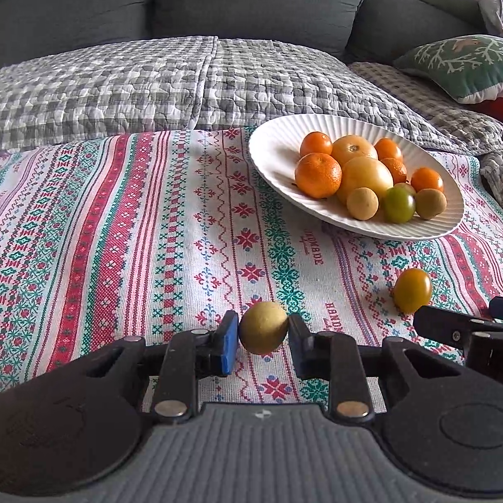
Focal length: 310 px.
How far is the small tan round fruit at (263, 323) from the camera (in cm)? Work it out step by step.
Actual size ≈ 2.6 cm
Endpoints: (262, 355), (265, 301)
Size in pixels = √((265 − 262)² + (355 − 301)²) = 54 px
Depth = focal length × actual size ÷ size in pixels = 310 × 2.6 ÷ 54 = 14.9 cm
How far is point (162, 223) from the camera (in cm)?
23.0
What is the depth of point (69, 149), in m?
0.288
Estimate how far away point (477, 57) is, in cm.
39.7
